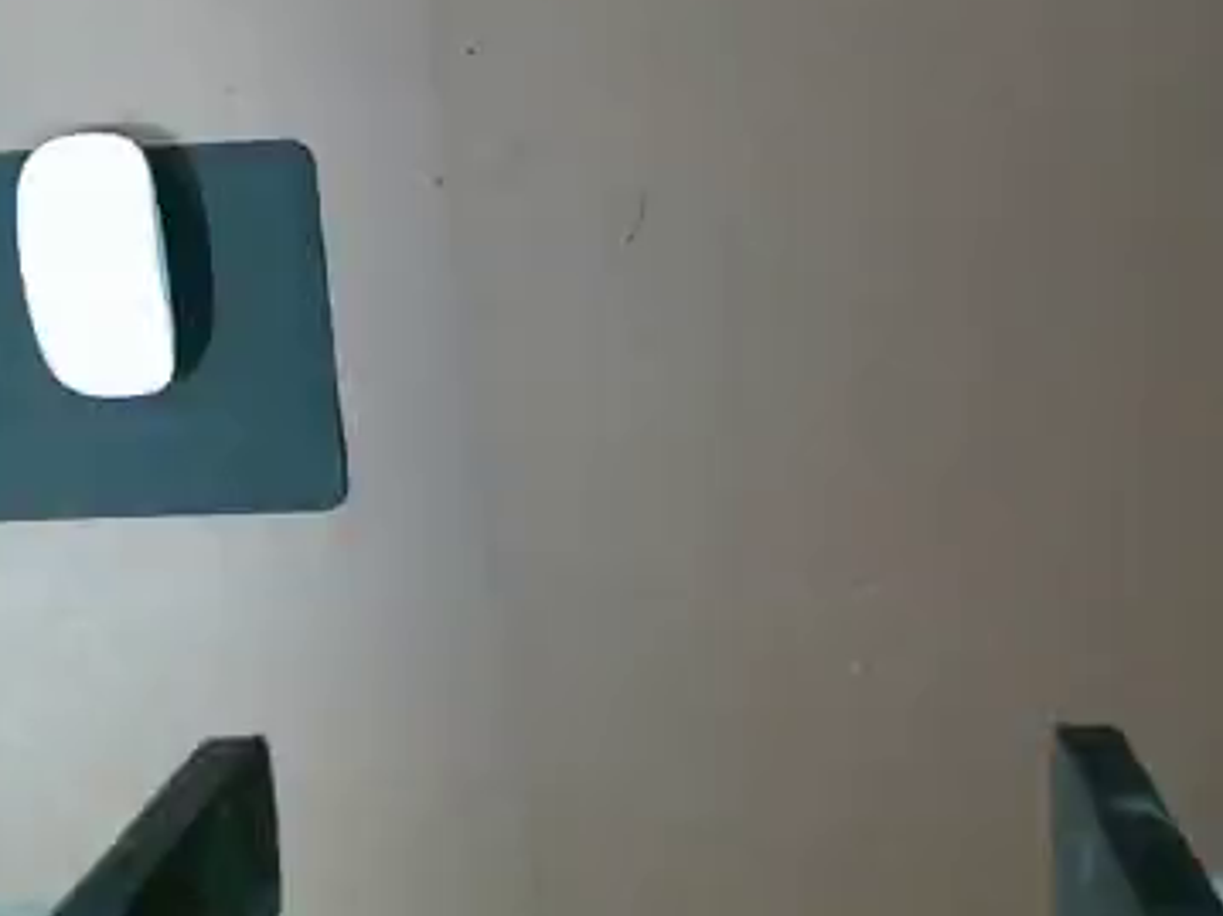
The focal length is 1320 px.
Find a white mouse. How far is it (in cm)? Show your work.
Pixel: (86, 206)
Endpoints: (77, 134), (110, 397)
Size in pixels = sqrt((110 - 77)**2 + (397 - 134)**2) = 265 px
True size ~ 11.3 cm
Distance from the camera = focal length * true size / size in pixels = 1320 * 11.3 / 265 = 56.3 cm
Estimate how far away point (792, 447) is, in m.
0.574
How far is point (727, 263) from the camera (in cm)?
56.1
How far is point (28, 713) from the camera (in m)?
0.603
